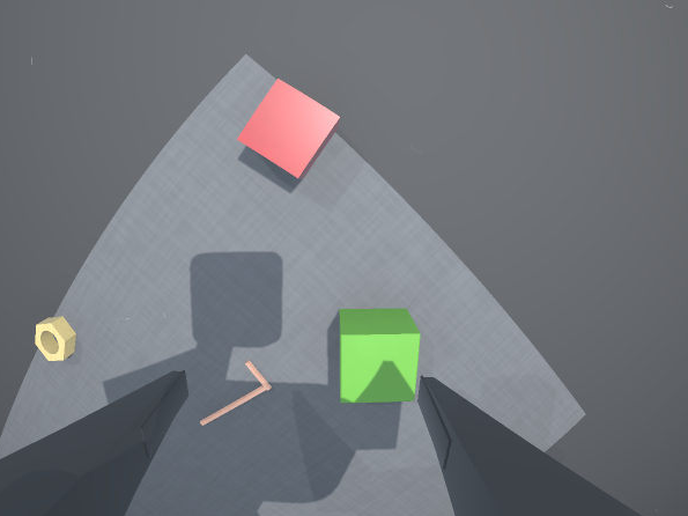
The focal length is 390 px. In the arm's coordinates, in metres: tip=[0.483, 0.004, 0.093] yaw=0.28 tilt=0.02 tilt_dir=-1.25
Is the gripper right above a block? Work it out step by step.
Block: at (377, 355)
Where the gripper would land: (311, 311)
Gap right in the picture ≈ 0.032 m
Gap up in the picture ≈ -0.008 m
Picture right, in the arm's axes = (cos(yaw), sin(yaw)) = (cos(0.28), sin(0.28)) = (0.961, 0.276)
Picture up, in the arm's axes = (-sin(yaw), cos(yaw)) = (-0.276, 0.961)
Move = gap right × picture right + gap up × picture up = 0.032 × (0.961, 0.276) + (-0.008) × (-0.276, 0.961) = (0.033, 0.001) m
Target = tip + move = (0.483, 0.004) + (0.033, 0.001) = (0.516, 0.005) m
Length of the move = √(0.033² + 0.001²) = 0.033 m
Lined up (within 0.02 m)? 0.033 ≥ 0.02, so no
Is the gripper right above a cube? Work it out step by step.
Cube: at (289, 129)
Where the gripper would land: (311, 311)
Gap right in the picture ≈ -0.007 m
Gap up in the picture ≈ 0.091 m
Picture right, in the arm's axes = (cos(yaw), sin(yaw)) = (cos(0.28), sin(0.28)) = (0.961, 0.276)
Picture up, in the arm's axes = (-sin(yaw), cos(yaw)) = (-0.276, 0.961)
Move = gap right × picture right + gap up × picture up = -0.007 × (0.961, 0.276) + 0.091 × (-0.276, 0.961) = (-0.032, 0.086) m
Target = tip + move = (0.483, 0.004) + (-0.032, 0.086) = (0.451, 0.090) m
Length of the move = √((-0.032)² + 0.086²) = 0.092 m
Lined up (within 0.02 m)? 0.092 ≥ 0.02, so no
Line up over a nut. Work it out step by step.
Nut: at (50, 341)
Where the gripper would land: (311, 311)
Gap right in the picture ≈ -0.177 m
Gap up in the picture ≈ -0.026 m
Picture right, in the arm's axes = (cos(yaw), sin(yaw)) = (cos(0.28), sin(0.28)) = (0.961, 0.276)
Picture up, in the arm's axes = (-sin(yaw), cos(yaw)) = (-0.276, 0.961)
Move = gap right × picture right + gap up × picture up = -0.177 × (0.961, 0.276) + (-0.026) × (-0.276, 0.961) = (-0.163, -0.074) m
Target = tip + move = (0.483, 0.004) + (-0.163, -0.074) = (0.320, -0.070) m
Length of the move = √((-0.163)² + (-0.074)²) = 0.179 m
Already lined up (within 0.02 m)? 0.179 ≥ 0.02, so no
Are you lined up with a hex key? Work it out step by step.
Hex key: at (244, 398)
Where the gripper would land: (311, 311)
Gap right in the picture ≈ -0.040 m
Gap up in the picture ≈ -0.055 m
Picture right, in the arm's axes = (cos(yaw), sin(yaw)) = (cos(0.28), sin(0.28)) = (0.961, 0.276)
Picture up, in the arm's axes = (-sin(yaw), cos(yaw)) = (-0.276, 0.961)
Move = gap right × picture right + gap up × picture up = -0.040 × (0.961, 0.276) + (-0.055) × (-0.276, 0.961) = (-0.023, -0.064) m
Target = tip + move = (0.483, 0.004) + (-0.023, -0.064) = (0.460, -0.060) m
Length of the move = √((-0.023)² + (-0.064)²) = 0.068 m
Lined up (within 0.02 m)? 0.068 ≥ 0.02, so no
